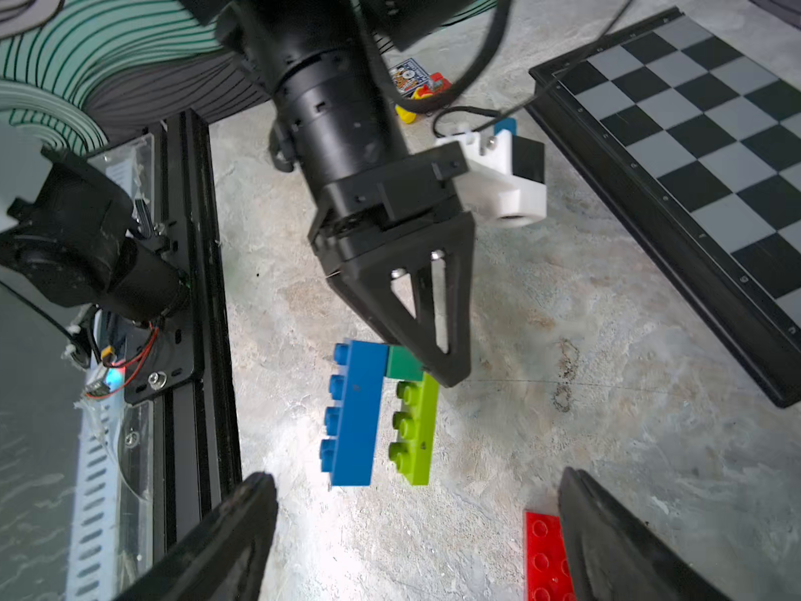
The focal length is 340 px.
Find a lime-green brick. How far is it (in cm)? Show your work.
Location: (412, 420)
Opposite edges: (407, 479), (419, 382)
Size in the image = √((419 − 407)² + (479 − 382)²) = 98 px
Actual size ≈ 4.6 cm
Distance = focal length × actual size / size in the image = 340 × 4.6 / 98 = 16.0 cm
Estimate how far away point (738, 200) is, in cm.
26.6
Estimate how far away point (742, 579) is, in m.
0.201
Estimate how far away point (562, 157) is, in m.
0.351
